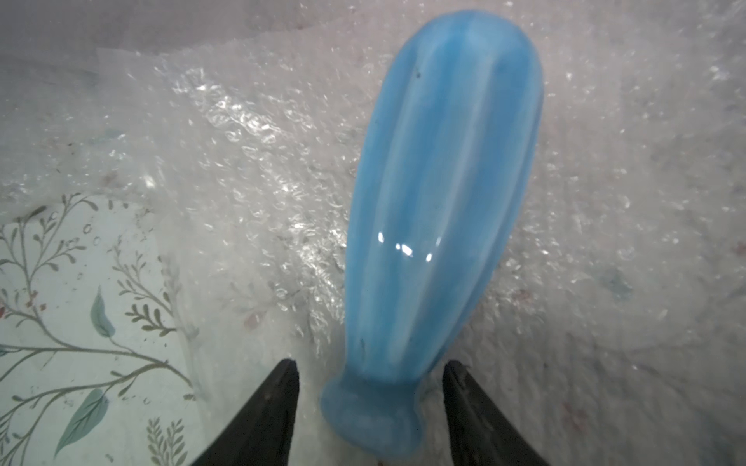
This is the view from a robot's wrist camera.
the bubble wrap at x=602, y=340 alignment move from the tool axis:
right 0.093m; up 0.003m
